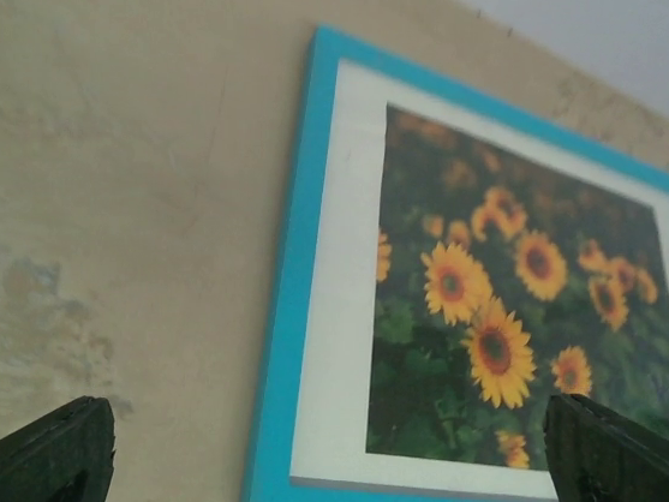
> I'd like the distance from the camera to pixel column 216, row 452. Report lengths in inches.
9.7 inches
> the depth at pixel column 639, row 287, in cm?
42.5 centimeters
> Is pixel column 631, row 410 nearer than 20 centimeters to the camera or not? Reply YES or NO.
NO
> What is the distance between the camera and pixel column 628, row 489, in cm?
7.0 centimeters
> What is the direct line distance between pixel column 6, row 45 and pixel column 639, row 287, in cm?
51.6 centimeters
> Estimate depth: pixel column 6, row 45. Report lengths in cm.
27.0 centimeters
